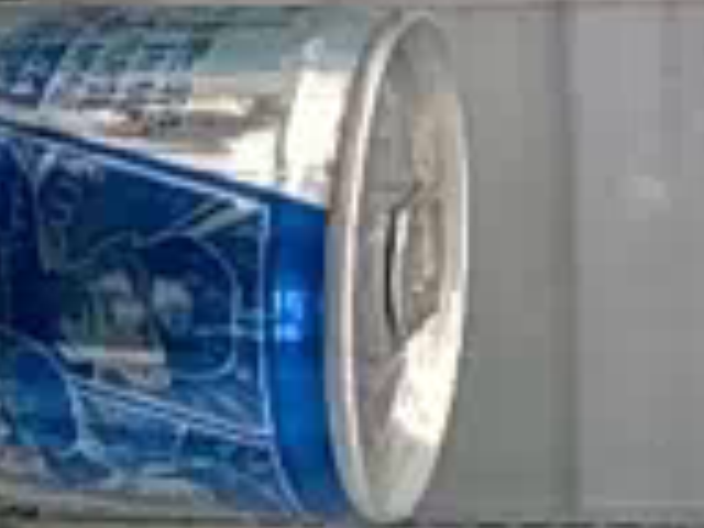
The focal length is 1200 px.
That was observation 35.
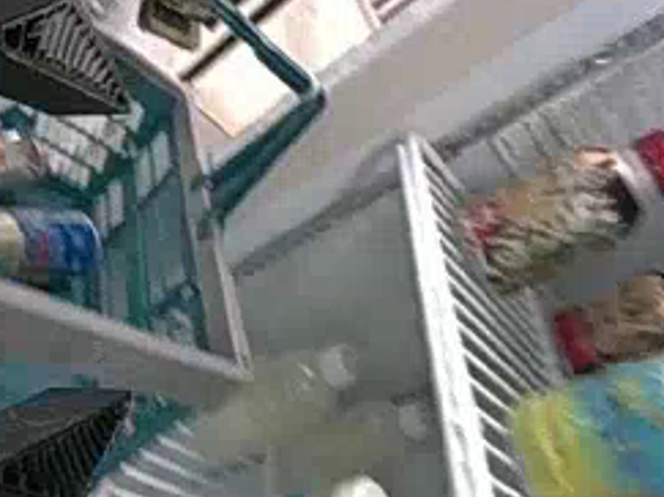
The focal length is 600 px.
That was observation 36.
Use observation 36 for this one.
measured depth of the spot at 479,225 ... 0.364 meters
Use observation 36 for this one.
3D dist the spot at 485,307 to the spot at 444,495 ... 0.294 meters
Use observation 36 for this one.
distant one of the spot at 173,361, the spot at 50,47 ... The spot at 173,361
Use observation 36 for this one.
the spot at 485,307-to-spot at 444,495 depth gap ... 0.207 meters
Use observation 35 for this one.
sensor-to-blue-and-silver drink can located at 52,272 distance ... 0.116 meters
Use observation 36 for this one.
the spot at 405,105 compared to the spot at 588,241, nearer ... The spot at 588,241
